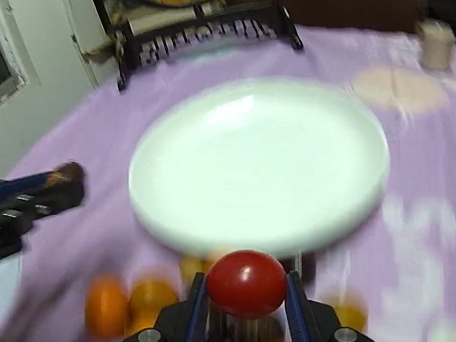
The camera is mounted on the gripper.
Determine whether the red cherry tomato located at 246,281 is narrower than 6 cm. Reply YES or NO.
YES
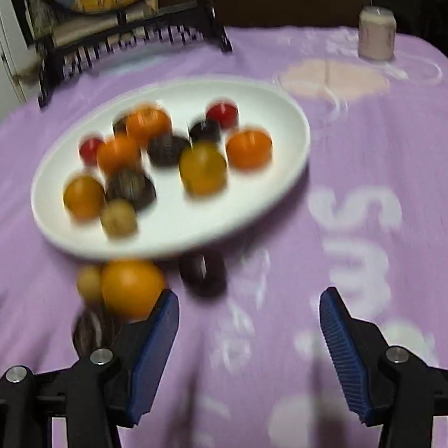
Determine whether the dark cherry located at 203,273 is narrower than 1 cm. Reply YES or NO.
NO
